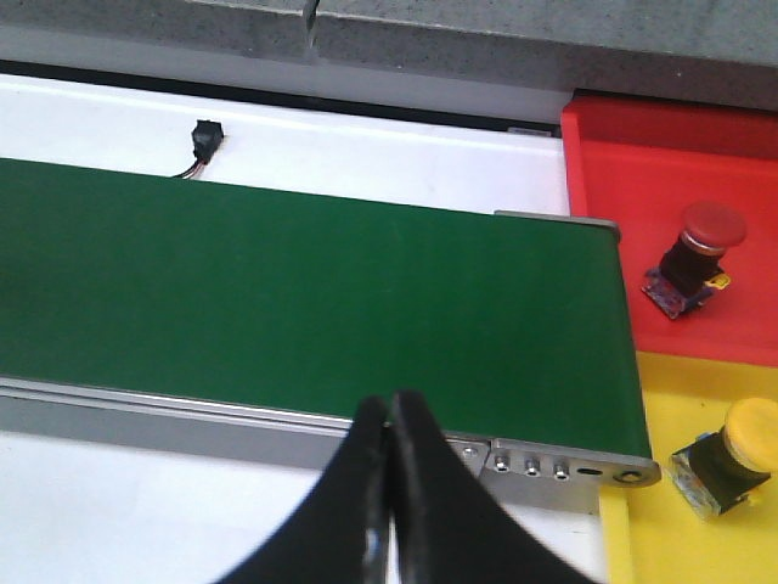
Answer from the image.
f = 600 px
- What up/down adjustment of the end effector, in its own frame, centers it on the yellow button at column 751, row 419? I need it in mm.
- Down: 93 mm.
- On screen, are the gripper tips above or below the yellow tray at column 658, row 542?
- Above.
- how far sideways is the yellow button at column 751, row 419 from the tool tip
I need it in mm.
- Right: 171 mm.
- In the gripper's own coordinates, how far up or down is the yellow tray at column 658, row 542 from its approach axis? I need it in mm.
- Down: 175 mm.
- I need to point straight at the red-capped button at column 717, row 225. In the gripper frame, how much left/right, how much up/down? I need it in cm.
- Right: 19.7 cm / down: 2.8 cm.
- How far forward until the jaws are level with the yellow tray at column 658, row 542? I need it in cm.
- Roughly 15.7 cm.
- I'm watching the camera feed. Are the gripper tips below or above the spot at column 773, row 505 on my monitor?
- Above.
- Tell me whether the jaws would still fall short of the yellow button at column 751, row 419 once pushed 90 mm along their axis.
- Yes.
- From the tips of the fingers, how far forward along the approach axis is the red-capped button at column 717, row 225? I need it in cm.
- Roughly 25.7 cm.
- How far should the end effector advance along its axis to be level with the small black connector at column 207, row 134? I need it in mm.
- Roughly 408 mm.
